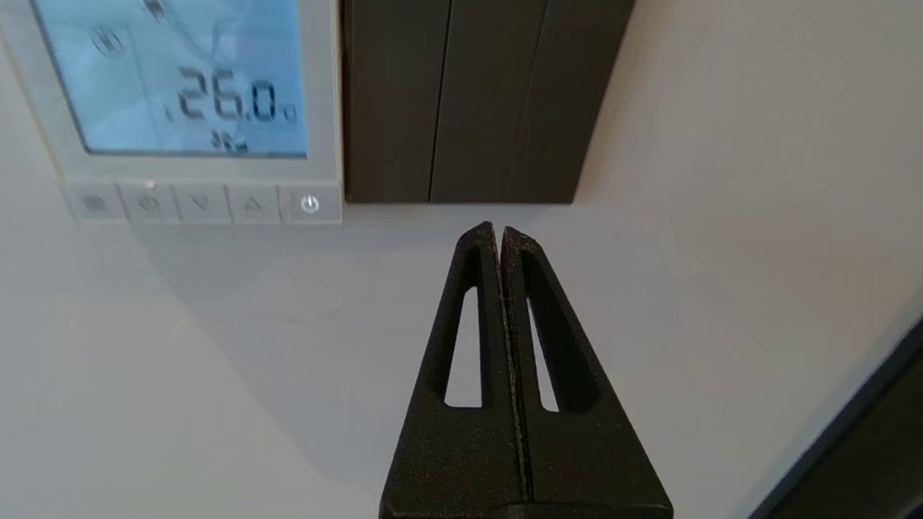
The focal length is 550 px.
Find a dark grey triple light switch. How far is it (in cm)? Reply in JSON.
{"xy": [484, 29], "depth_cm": 16.0}
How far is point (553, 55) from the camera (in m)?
0.169
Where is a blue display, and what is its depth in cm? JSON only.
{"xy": [174, 49], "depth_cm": 14.4}
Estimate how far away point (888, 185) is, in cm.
24.0
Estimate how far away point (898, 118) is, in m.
0.222
